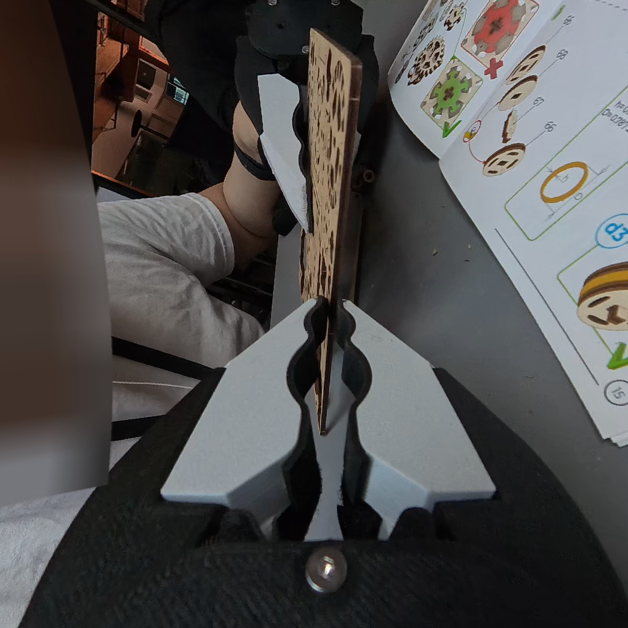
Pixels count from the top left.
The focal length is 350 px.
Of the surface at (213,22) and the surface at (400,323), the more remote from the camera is the surface at (213,22).
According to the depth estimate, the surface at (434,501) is 61 millimeters from the camera.
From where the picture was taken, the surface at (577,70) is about 118 millimeters away.
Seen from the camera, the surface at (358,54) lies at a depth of 230 millimeters.
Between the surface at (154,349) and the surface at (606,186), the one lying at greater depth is the surface at (154,349).
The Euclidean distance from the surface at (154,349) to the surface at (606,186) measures 356 millimeters.
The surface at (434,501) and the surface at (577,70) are 148 millimeters apart.
